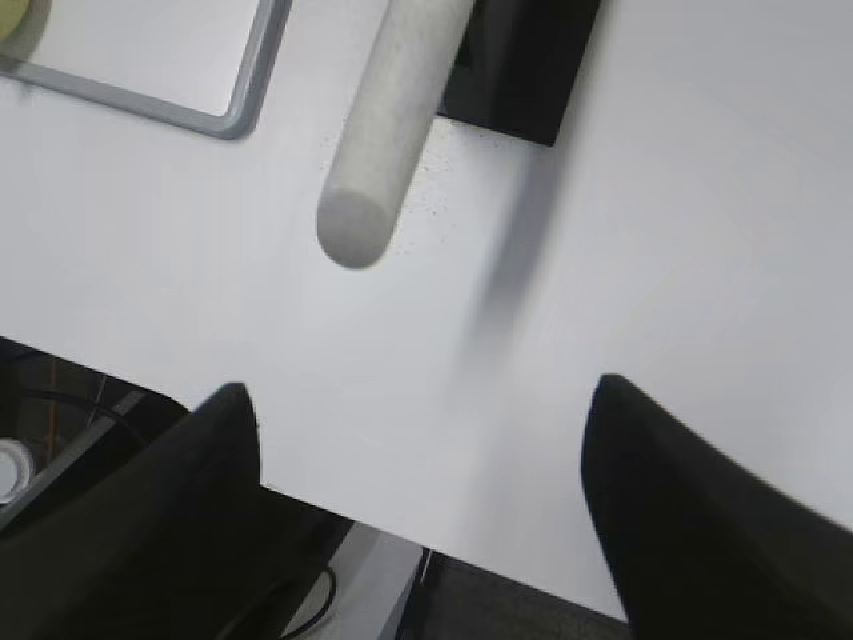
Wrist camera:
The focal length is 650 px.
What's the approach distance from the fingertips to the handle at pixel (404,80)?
~53 mm
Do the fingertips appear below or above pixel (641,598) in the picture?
Above
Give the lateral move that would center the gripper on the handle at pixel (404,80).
Left 3 mm
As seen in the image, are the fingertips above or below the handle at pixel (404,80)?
Below
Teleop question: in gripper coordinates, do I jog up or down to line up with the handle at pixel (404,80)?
Up
